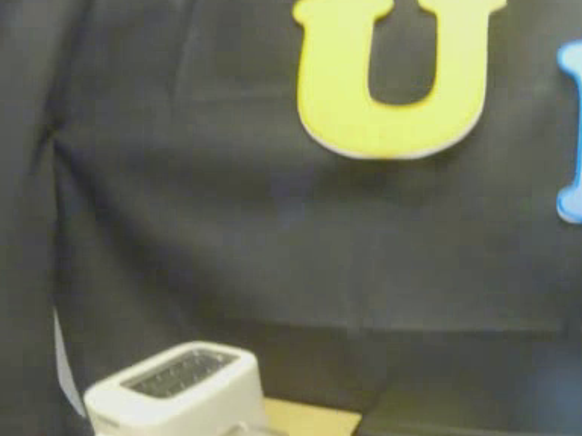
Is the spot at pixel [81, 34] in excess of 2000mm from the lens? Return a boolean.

False

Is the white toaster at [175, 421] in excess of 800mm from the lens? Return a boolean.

False

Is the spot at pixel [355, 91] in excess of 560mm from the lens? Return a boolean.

True

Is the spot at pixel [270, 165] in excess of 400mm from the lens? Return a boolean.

True

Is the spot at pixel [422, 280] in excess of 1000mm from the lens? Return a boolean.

False

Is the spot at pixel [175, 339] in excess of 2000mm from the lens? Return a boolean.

False

